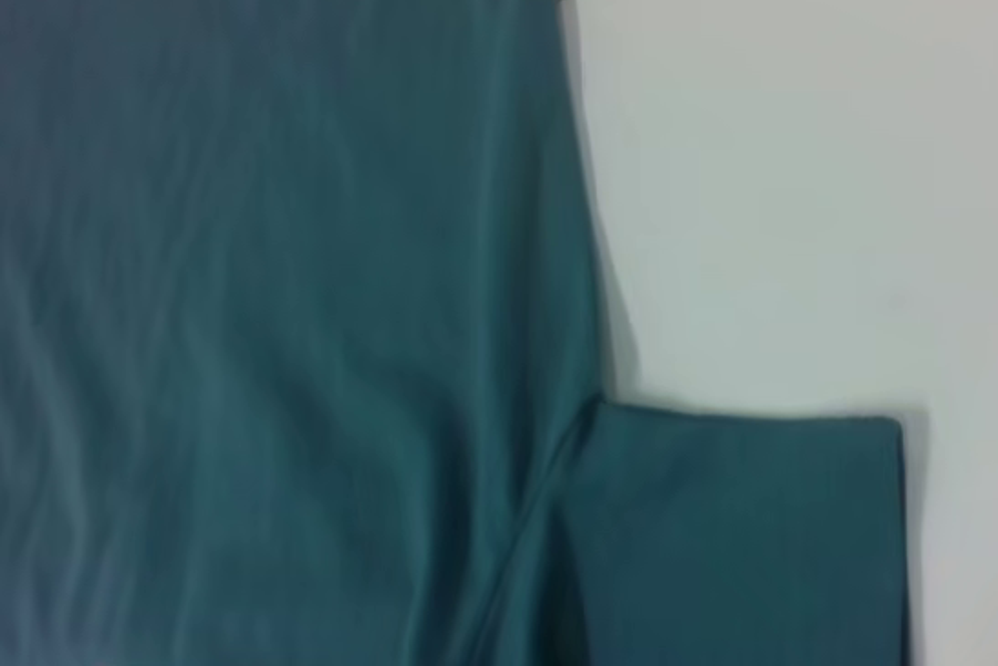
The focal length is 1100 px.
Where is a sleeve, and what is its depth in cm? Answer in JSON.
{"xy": [748, 612], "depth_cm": 25.3}
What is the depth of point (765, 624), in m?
0.250
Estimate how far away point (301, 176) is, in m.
0.373
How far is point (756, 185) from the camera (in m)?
0.287
